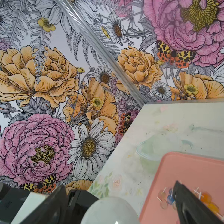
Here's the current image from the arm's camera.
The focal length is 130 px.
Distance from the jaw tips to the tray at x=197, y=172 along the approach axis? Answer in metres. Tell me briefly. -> To be level with the tray at x=197, y=172, the gripper must still advance 0.217 m.
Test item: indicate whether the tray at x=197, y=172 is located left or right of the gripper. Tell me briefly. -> The lateral correction needed for the tray at x=197, y=172 is to the right.
